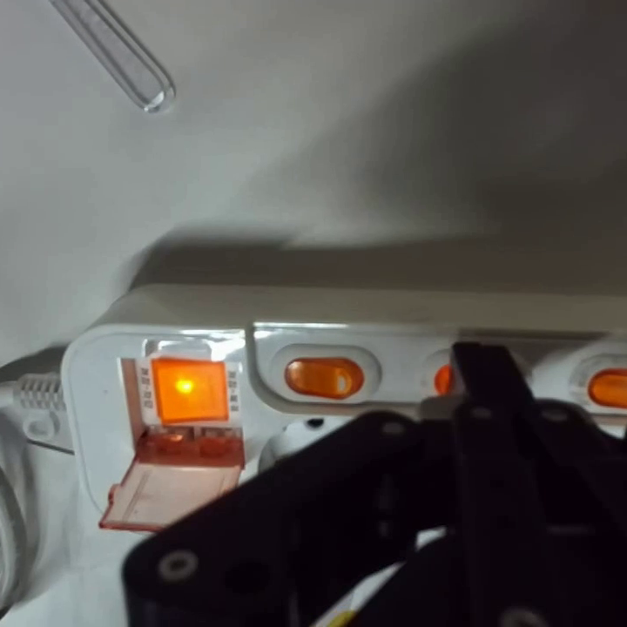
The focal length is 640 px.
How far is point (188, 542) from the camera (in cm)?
8.9
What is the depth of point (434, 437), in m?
0.13
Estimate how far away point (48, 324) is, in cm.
22.0
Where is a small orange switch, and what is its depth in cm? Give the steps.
Location: (327, 377)
Opposite edges: (285, 378), (364, 378)
Apparent span = 364 − 285 = 79 px
Physical span ≈ 2.3 cm
Distance from the camera = focal length × physical span / apparent span = 640 × 2.3 / 79 = 18.6 cm
